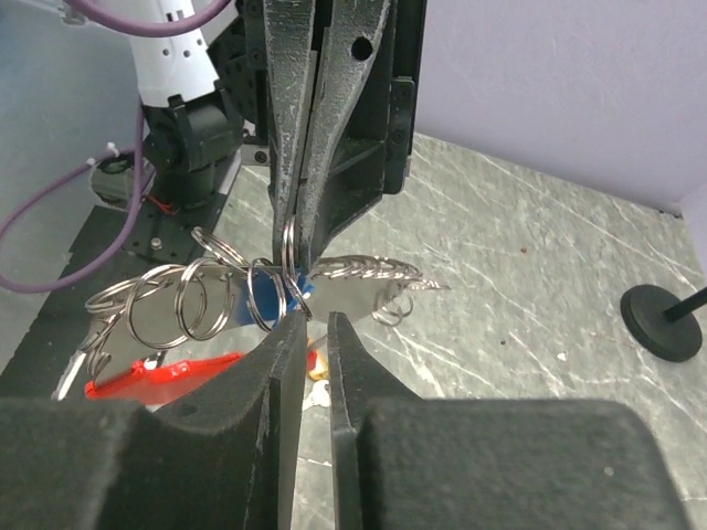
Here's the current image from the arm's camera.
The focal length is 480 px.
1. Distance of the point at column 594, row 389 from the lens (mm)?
569
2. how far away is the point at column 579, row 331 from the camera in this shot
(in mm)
612
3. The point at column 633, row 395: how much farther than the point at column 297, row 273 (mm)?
425
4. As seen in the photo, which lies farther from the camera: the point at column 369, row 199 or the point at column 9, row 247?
point at column 9, row 247
